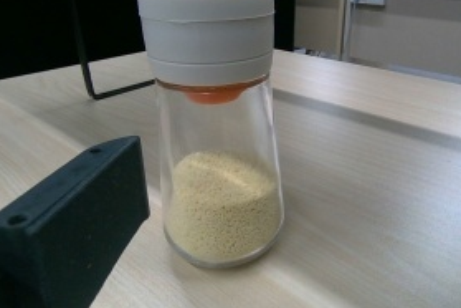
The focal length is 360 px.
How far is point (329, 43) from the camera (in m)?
1.96
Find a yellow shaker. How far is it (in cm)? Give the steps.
Position in the image: (217, 123)
Endpoints: (160, 126), (274, 121)
Span in pixels = sqrt((274 - 160)^2 + (126 - 121)^2) = 114 px
Physical span ≈ 5.0 cm
Depth = focal length * physical span / span in pixels = 360 * 5.0 / 114 = 15.8 cm
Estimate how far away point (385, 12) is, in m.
1.70
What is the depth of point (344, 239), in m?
0.21
